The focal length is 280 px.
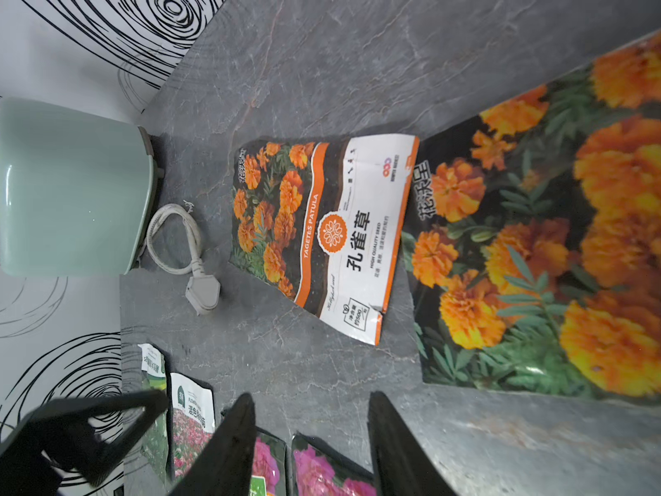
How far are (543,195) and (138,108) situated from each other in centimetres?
64.0

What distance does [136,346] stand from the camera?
48.3 centimetres

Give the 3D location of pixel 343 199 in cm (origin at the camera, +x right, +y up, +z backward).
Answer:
(0.8, 2.8, -17.4)

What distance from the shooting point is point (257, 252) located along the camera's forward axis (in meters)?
0.24

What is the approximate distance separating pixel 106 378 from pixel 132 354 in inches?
7.39

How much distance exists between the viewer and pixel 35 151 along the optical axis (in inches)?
11.13

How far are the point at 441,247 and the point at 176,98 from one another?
39.2cm

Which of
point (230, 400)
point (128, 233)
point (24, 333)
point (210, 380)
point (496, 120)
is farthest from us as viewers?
point (24, 333)

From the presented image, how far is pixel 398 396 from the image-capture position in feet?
0.52

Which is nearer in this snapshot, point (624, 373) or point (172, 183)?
point (624, 373)

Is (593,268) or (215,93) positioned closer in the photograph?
(593,268)

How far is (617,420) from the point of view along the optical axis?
105 mm

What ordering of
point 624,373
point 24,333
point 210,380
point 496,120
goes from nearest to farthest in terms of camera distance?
point 624,373
point 496,120
point 210,380
point 24,333

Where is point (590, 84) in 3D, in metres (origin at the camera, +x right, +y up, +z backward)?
(0.093, 0.055, -0.106)

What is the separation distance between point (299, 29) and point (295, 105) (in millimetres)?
52

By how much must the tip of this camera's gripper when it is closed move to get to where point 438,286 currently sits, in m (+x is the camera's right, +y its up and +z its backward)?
(0.058, 0.033, -0.046)

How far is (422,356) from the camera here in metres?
0.14

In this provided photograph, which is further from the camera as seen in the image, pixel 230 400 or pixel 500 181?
pixel 230 400

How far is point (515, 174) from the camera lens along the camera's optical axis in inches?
4.75

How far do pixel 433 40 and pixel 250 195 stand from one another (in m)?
0.17

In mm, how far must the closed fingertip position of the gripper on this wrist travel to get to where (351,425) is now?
102

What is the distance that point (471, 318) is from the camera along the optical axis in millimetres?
131

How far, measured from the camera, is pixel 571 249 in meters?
0.11

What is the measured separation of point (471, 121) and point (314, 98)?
11.3 centimetres

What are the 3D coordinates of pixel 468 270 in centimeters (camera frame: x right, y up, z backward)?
(6.3, -0.9, -13.3)

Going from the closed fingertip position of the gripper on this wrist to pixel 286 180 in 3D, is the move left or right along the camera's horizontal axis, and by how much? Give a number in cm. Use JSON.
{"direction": "left", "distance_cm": 2.9}

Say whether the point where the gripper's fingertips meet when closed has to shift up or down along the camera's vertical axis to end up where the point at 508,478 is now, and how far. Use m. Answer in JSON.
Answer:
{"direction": "down", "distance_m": 0.043}
